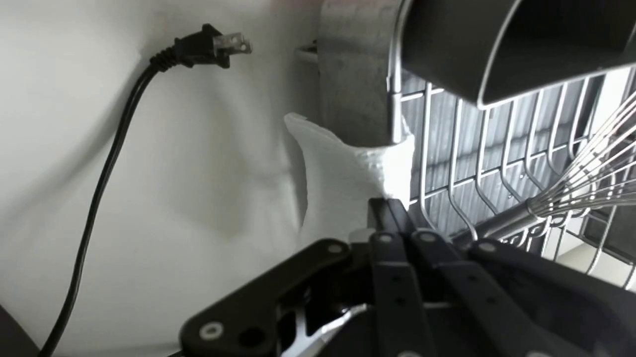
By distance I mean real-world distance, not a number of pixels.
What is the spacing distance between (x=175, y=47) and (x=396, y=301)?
0.178 metres

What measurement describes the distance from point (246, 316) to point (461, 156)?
0.874 ft

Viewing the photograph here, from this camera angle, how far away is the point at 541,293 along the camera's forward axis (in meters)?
0.105

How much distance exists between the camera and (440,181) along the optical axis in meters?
0.310

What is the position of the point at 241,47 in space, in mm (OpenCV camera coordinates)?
(-43, -73, 199)

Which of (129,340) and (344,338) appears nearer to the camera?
(344,338)

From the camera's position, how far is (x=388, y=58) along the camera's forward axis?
145 millimetres

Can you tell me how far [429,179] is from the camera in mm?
303

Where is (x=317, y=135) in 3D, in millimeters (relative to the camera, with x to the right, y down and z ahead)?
(-1, -23, 186)

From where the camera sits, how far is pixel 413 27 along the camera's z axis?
0.143 m

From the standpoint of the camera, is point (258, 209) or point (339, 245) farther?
point (258, 209)

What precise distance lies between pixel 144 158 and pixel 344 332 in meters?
0.190

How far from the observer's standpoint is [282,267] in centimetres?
10.9

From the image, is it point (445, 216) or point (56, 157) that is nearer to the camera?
point (56, 157)

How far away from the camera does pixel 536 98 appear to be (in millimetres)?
327

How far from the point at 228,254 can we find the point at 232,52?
0.156 m

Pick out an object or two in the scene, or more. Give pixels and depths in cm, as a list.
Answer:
- whisk [586,184]: 35.3 cm
- drying rack [353,65]: 16.7 cm

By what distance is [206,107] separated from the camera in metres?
0.234
